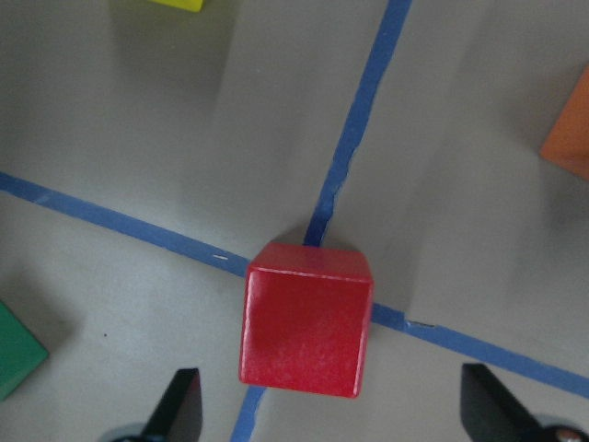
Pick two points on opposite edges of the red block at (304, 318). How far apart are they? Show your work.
True span ≈ 4.8 cm
Endpoints: (244, 312), (368, 326)
Span in pixels = √((368 − 244)² + (326 − 312)²) = 125 px
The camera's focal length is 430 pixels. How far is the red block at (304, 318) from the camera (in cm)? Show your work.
Distance = focal length × true span / span in pixels = 430 × 4.8 / 125 = 16.5 cm
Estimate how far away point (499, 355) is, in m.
0.210
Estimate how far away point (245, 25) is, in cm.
19.9
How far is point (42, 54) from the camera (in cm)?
21.0
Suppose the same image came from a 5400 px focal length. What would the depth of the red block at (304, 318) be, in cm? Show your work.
Distance = focal length × true span / span in pixels = 5400 × 4.8 / 125 = 207.4 cm
